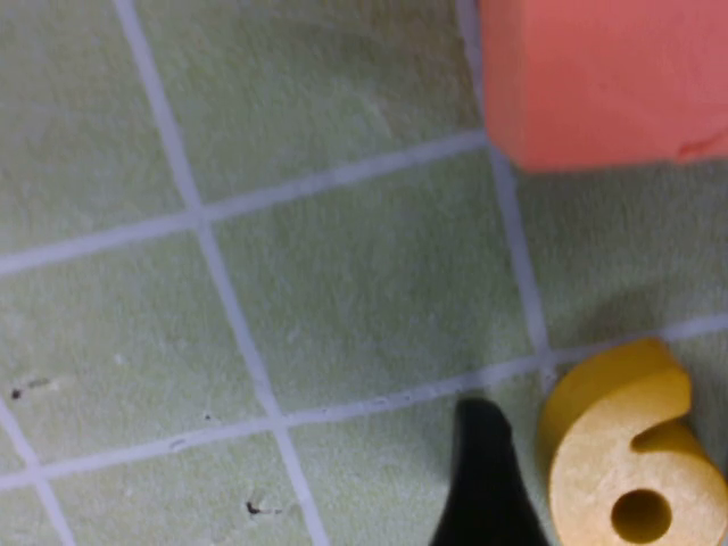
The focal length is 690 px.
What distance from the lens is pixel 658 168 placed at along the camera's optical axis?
104 mm

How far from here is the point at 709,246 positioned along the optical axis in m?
0.108

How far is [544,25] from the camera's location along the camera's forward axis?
0.066 m

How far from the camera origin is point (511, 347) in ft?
0.377

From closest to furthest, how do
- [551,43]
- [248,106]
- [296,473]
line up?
[551,43], [248,106], [296,473]

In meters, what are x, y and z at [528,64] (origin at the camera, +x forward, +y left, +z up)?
(0.067, -0.016, 0.021)

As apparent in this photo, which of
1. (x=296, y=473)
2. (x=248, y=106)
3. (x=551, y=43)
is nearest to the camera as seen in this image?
(x=551, y=43)

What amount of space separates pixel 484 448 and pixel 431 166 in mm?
42

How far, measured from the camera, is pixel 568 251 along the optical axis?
4.29 inches

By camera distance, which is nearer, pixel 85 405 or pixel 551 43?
pixel 551 43

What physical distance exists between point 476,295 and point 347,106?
36 mm

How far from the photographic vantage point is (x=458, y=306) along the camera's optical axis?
4.45 inches

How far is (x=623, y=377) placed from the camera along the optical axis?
0.105 meters

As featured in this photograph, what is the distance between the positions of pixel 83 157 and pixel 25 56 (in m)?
0.017

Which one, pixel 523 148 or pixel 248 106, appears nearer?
pixel 523 148

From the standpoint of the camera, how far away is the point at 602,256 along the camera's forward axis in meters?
0.109

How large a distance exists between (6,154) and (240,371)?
1.99 inches

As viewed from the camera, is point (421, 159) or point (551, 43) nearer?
point (551, 43)

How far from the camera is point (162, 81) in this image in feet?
0.343

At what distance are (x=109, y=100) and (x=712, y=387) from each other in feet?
0.349

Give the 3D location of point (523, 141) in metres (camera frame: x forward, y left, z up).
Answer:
(0.070, -0.016, 0.014)

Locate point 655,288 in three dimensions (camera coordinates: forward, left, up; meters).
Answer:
(0.110, -0.046, -0.001)

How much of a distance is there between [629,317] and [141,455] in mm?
88
